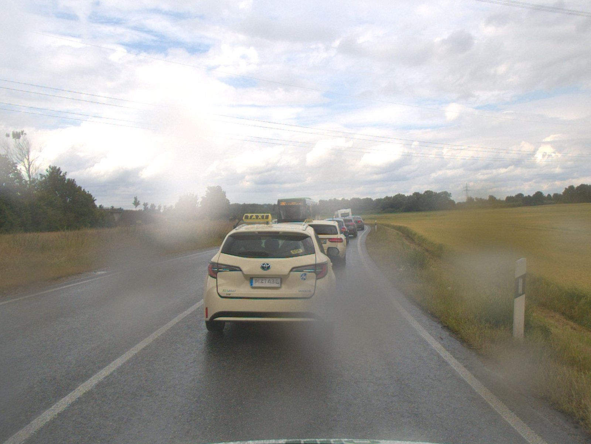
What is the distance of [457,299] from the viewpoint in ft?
32.1

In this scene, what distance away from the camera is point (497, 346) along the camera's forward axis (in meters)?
6.84

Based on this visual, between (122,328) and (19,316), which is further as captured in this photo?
(19,316)

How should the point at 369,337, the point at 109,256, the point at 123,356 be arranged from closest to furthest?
the point at 123,356 → the point at 369,337 → the point at 109,256

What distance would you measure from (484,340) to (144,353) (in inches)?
162

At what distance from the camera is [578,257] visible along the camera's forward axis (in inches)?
958

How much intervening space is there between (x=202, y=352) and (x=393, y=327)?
2866mm

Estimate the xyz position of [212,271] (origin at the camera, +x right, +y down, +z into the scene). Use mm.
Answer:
(-1018, 581, 7388)

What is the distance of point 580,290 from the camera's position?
13987 mm

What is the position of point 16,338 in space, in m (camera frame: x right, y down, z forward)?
(-3.58, 1.42, 7.71)

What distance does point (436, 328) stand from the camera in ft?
28.1

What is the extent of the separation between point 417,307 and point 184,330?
4.32 metres

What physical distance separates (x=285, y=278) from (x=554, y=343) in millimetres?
3287

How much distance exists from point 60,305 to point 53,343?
3.49 metres

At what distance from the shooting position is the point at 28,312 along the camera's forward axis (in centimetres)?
979

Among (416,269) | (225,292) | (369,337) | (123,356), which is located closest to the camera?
(123,356)

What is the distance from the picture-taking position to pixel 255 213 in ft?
28.1

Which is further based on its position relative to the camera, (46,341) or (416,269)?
(416,269)

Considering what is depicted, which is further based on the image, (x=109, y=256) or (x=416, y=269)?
(x=109, y=256)

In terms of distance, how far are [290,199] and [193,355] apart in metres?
44.0

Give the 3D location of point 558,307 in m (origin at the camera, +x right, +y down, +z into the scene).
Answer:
(6.76, 2.08, 15.25)

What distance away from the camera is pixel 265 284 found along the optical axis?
282 inches

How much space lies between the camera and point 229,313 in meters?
7.27
